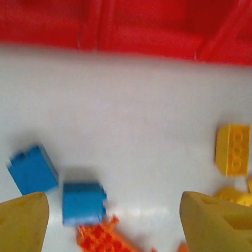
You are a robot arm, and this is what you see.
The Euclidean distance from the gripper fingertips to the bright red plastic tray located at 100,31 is 14 cm.
